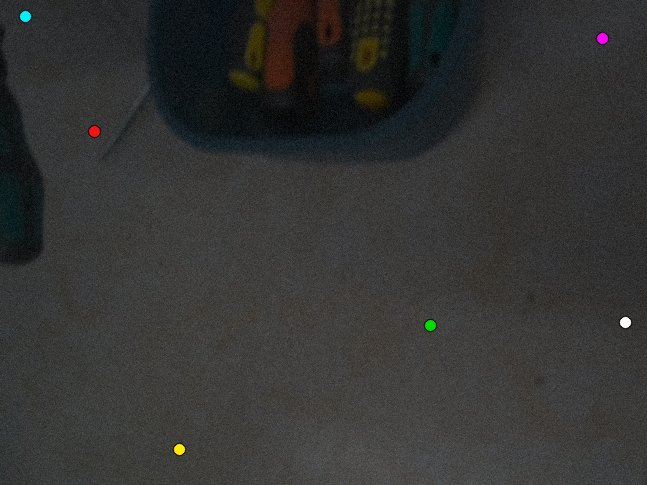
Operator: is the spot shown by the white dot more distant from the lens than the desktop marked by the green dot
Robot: No
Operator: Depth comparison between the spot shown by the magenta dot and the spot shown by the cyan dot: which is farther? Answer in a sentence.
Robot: From the camera's viewpoint, the farther of the spot shown by the magenta dot and the spot shown by the cyan dot is the spot shown by the cyan dot.
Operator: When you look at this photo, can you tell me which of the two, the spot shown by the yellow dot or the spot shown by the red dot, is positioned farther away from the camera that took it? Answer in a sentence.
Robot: Comparing the spot shown by the red dot and the spot shown by the yellow dot, the more distant object is the spot shown by the red dot.
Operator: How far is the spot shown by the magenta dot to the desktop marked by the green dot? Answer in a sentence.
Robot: The direct distance between the spot shown by the magenta dot and the desktop marked by the green dot works out to 145 mm.
